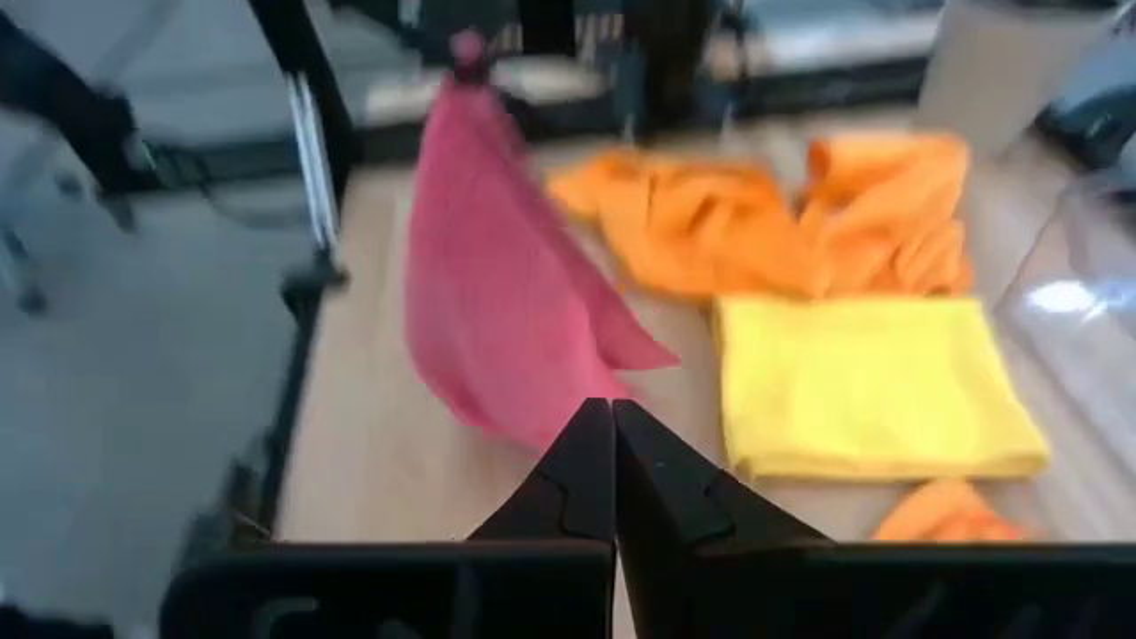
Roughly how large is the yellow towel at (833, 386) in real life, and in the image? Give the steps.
True span: about 19.4 cm
Opposite edges: (723, 386), (1010, 386)
Span in pixels = 1010 - 723 = 287 px
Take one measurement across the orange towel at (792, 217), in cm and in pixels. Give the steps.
True span: about 29.5 cm
Opposite edges: (598, 224), (953, 212)
Span in pixels = sqrt((953 - 598)^2 + (224 - 212)^2) = 355 px
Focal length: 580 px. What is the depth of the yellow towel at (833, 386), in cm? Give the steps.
Distance from the camera = focal length * true span / span in pixels = 580 * 19.4 / 287 = 39.2 cm
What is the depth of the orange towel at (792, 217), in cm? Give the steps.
Distance from the camera = focal length * true span / span in pixels = 580 * 29.5 / 355 = 48.2 cm
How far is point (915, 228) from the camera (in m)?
0.46
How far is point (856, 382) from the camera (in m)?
0.41
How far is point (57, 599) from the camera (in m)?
1.18
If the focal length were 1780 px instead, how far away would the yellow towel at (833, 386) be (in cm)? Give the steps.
Distance from the camera = focal length * true span / span in pixels = 1780 * 19.4 / 287 = 120.3 cm
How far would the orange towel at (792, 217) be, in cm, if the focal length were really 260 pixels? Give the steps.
Distance from the camera = focal length * true span / span in pixels = 260 * 29.5 / 355 = 21.6 cm
